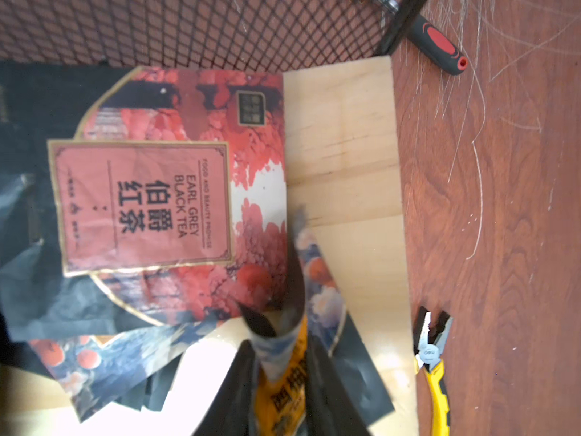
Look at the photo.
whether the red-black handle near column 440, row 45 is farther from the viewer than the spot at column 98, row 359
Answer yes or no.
yes
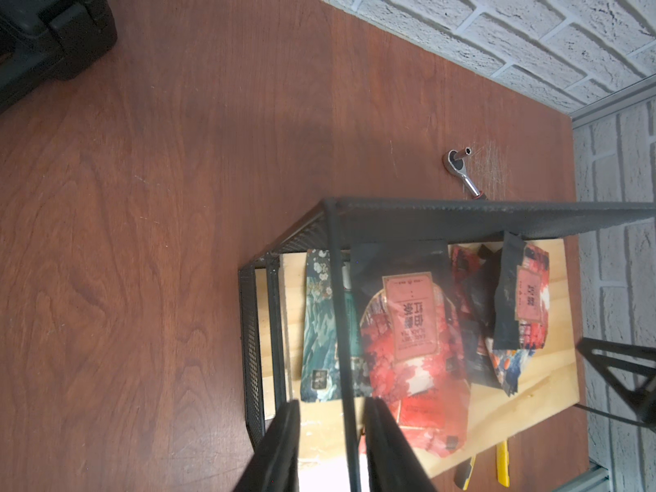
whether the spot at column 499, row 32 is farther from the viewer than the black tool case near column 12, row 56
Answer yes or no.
yes
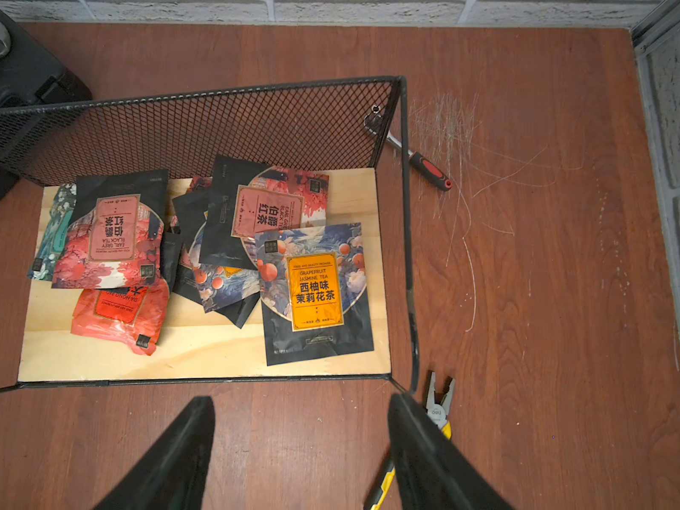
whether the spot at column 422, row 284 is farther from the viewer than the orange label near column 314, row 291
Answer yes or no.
yes
